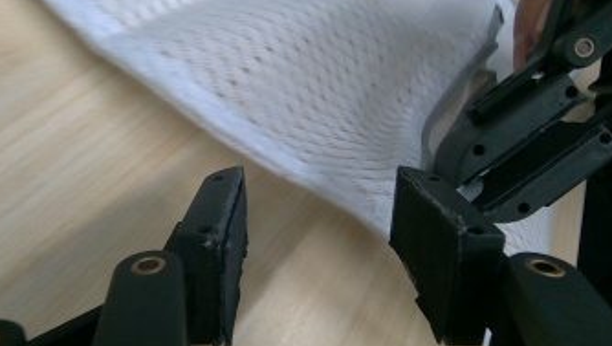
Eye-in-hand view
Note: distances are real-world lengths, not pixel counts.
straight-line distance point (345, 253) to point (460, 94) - 11.6cm
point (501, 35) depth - 26.6cm
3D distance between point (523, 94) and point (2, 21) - 15.3cm
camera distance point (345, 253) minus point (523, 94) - 3.4cm
